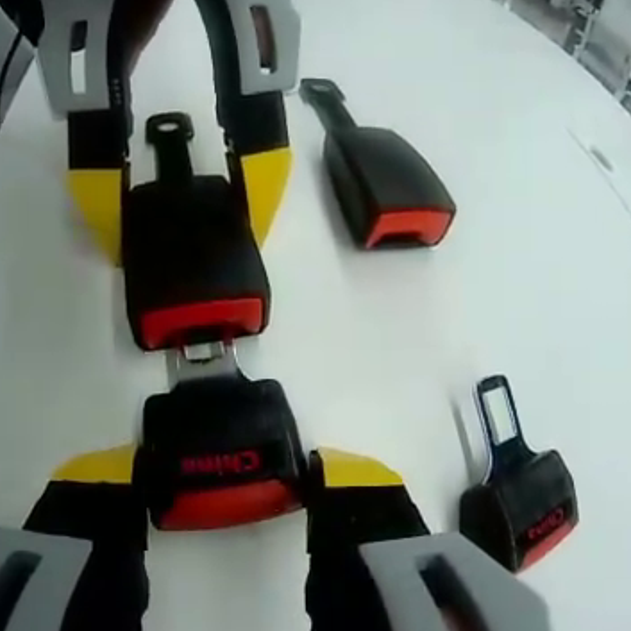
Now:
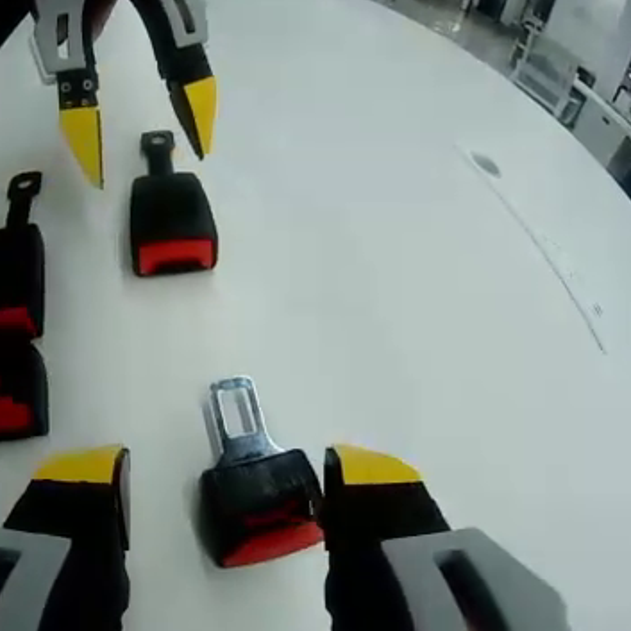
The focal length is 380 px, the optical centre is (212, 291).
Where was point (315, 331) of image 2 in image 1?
[529, 323]
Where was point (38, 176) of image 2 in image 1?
[188, 116]
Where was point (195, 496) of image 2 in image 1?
[456, 516]
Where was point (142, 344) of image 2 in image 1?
[386, 338]
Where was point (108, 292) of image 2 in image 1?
[329, 269]
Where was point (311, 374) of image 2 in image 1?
[534, 369]
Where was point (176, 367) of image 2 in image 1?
[426, 366]
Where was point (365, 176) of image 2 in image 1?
[520, 157]
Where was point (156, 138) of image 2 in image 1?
[325, 88]
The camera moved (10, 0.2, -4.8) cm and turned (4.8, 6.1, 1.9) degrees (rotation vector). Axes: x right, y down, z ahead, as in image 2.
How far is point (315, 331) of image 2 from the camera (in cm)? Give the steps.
Match in image 1: (529, 323)
Lens distortion: too large to triangulate
Estimated depth: about 22.2 cm
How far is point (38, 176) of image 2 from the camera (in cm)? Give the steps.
Match in image 1: (188, 116)
Lens distortion: too large to triangulate
Estimated depth: about 28.0 cm
